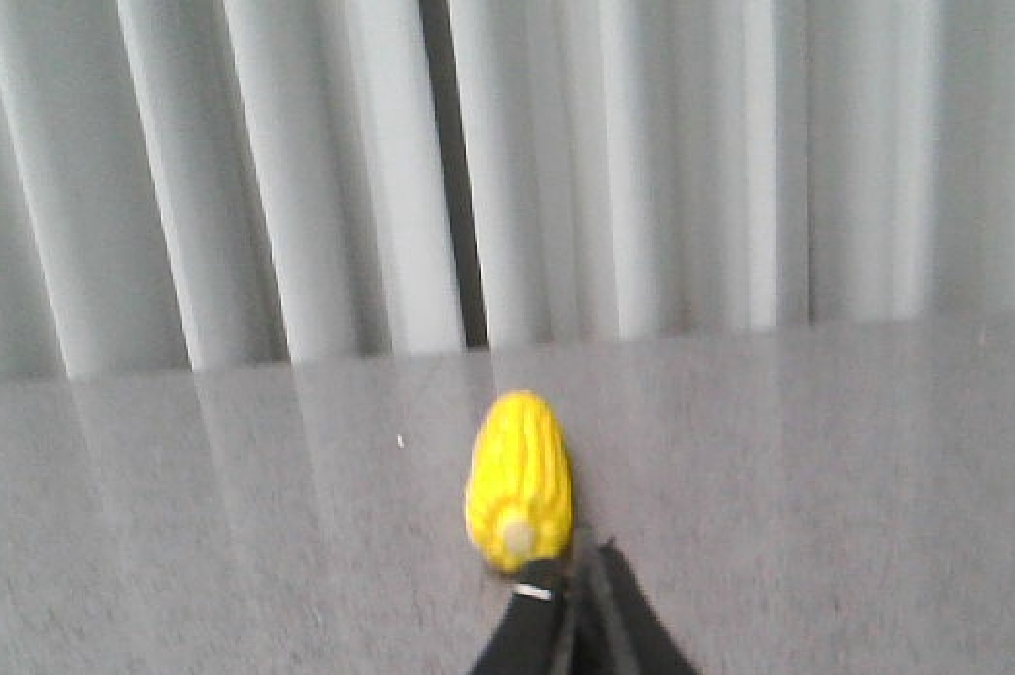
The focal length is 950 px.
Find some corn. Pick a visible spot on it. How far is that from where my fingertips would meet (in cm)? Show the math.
Where the fingertips would meet: at (585, 627), depth ≈ 11.7 cm
Corn: at (517, 505), depth ≈ 42.4 cm
Forward = object depth − fingertip depth = 42.4 − 11.7 = 30.7 cm
Right of the fingertips ≈ -2.2 cm
Down from the fingertips ≈ 3.0 cm
Total distance = √(forward² + right² + down²) = √(30.7² + (-2.2)² + 3.0²) = 30.9 cm
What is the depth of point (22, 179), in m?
0.777
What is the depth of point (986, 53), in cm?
73.7
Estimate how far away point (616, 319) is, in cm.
78.8
